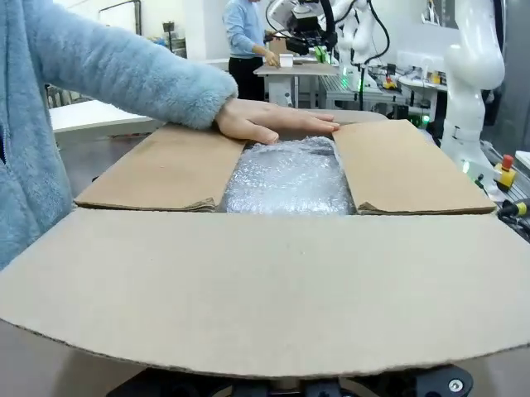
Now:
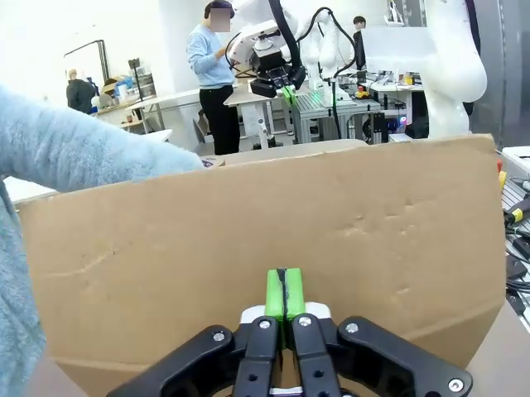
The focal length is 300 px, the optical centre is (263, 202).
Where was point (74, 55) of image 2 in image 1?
[109, 11]
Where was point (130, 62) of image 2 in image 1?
[164, 25]
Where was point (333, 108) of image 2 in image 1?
[359, 93]
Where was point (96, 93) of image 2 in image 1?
hidden
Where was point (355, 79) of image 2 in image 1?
[385, 71]
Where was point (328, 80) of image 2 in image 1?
[358, 66]
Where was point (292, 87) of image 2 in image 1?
[324, 47]
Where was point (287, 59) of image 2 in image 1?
[323, 25]
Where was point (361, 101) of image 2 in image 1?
[387, 91]
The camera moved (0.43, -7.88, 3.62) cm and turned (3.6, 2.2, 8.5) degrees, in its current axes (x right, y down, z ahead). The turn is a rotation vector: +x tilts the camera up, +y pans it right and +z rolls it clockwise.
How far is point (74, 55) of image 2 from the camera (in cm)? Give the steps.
In image 1: (109, 11)
Lens distortion: too large to triangulate
Estimated depth ≈ 410.4 cm
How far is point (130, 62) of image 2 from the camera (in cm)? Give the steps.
In image 1: (164, 25)
Lens distortion: too large to triangulate
Estimated depth ≈ 431.5 cm
